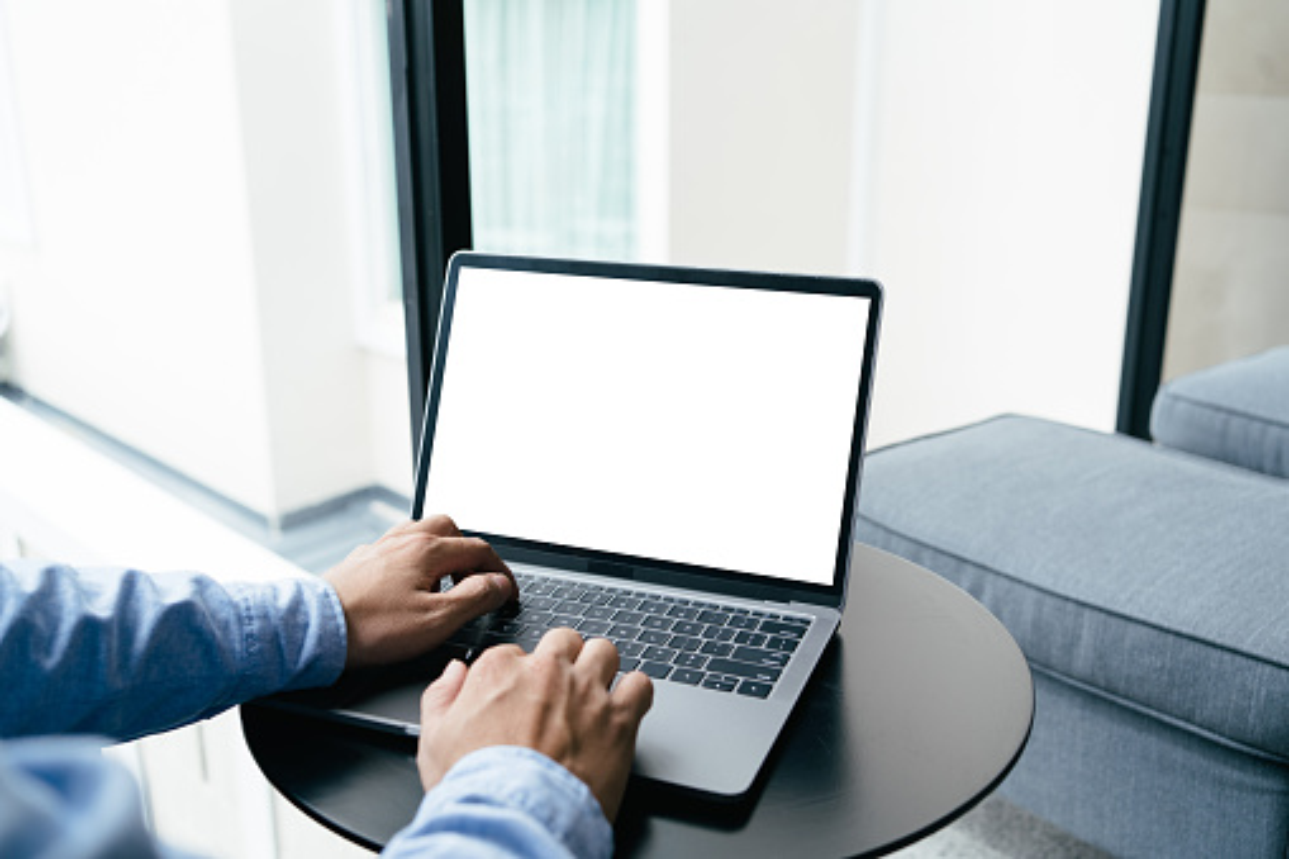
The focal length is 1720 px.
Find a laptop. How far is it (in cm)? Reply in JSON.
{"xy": [652, 487], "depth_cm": 112.9}
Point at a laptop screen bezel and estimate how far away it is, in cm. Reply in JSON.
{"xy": [629, 561], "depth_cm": 112.9}
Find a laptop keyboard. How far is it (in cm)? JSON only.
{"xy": [649, 632], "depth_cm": 105.4}
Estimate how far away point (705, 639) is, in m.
1.045
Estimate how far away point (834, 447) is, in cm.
108.3
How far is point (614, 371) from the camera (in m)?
1.140
